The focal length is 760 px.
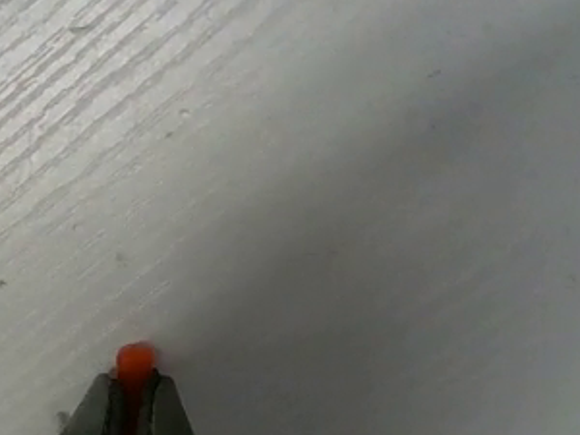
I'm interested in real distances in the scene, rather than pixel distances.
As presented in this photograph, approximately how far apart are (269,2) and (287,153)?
0.027m

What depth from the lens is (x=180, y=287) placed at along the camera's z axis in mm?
143

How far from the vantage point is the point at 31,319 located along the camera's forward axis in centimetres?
14.0

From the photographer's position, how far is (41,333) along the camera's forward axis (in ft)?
0.462

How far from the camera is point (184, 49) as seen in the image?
0.460ft

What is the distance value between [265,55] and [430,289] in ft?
0.175

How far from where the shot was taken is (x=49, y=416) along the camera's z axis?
0.142 meters

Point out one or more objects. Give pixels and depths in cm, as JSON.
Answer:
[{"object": "orange chopstick", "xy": [134, 358], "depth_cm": 14.1}]

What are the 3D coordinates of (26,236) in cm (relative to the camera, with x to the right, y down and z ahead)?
(-5.0, 0.3, 13.9)

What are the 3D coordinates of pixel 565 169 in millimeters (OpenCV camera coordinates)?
(50, -8, 151)

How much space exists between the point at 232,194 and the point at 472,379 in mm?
59

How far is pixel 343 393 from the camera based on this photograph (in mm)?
149

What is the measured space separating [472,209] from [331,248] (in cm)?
2.7

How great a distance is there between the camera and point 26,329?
0.461ft

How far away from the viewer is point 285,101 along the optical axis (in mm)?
143
